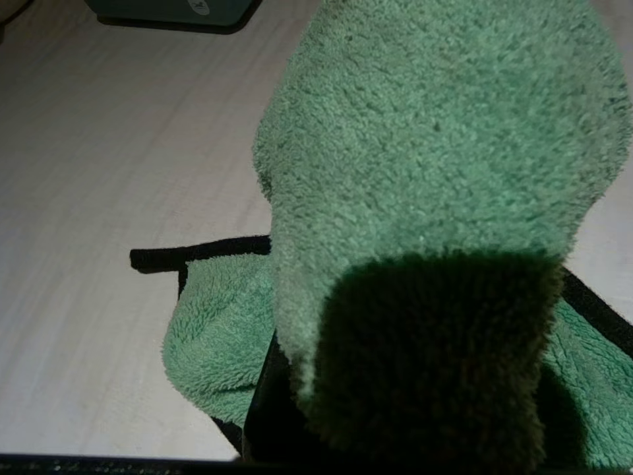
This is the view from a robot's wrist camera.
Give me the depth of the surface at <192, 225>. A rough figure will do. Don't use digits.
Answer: seven inches
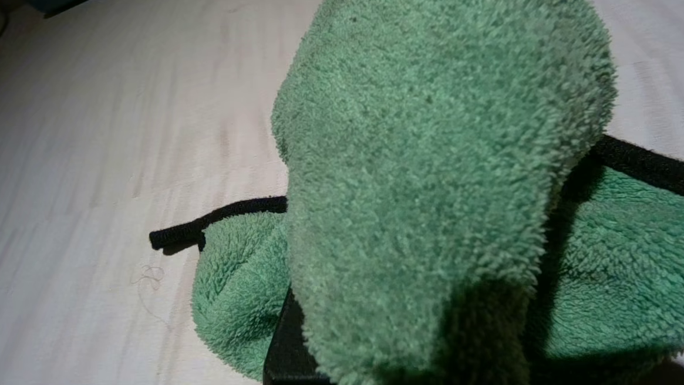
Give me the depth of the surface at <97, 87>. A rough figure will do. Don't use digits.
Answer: ten inches
